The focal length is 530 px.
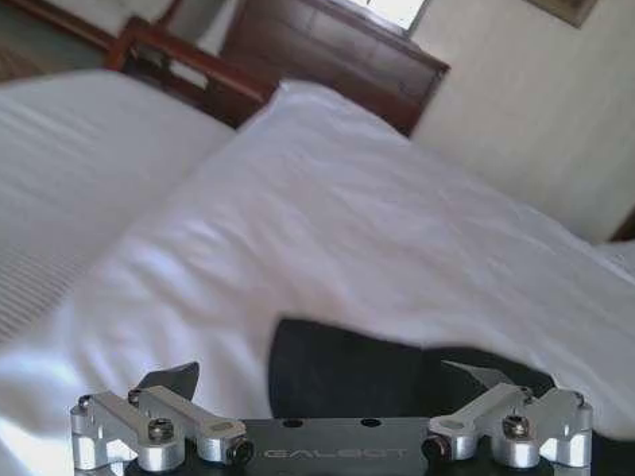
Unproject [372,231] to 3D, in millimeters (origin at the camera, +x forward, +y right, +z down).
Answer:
(652, 67, -7)

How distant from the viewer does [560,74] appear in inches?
126.50

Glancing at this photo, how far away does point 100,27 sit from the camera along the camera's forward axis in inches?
102.24

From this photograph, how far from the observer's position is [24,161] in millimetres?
750

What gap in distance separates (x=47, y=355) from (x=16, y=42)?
2.962m

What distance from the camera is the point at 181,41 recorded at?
57.59 inches

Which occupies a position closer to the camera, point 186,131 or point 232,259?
point 232,259

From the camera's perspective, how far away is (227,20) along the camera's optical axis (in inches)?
121.56

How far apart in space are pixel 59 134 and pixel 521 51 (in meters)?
2.964

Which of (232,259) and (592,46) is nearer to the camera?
(232,259)

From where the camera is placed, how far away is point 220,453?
125 mm

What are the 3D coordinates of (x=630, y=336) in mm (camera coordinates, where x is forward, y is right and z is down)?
(767, 442, 140)

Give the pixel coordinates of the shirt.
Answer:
(398, 366)

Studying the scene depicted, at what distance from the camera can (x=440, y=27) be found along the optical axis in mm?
3172

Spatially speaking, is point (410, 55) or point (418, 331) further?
point (410, 55)

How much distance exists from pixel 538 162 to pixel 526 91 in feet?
1.474

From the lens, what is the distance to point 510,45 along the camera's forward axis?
10.435ft

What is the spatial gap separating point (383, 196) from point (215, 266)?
0.449 m
